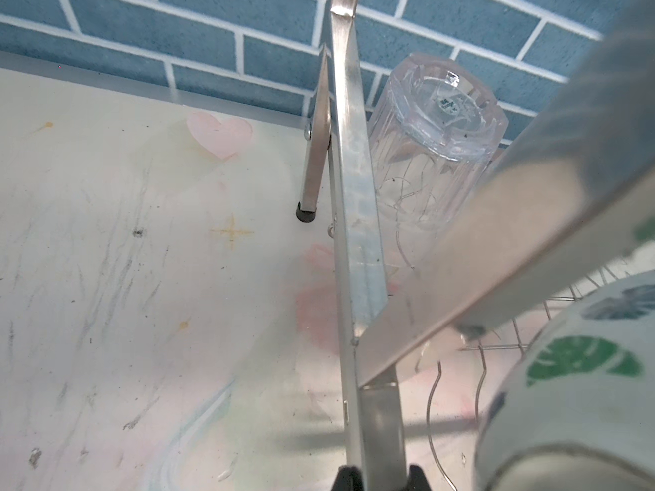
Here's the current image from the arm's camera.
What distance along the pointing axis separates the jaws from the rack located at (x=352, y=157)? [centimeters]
Approx. 5.1 cm.

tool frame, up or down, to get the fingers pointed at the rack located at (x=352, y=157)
Up.

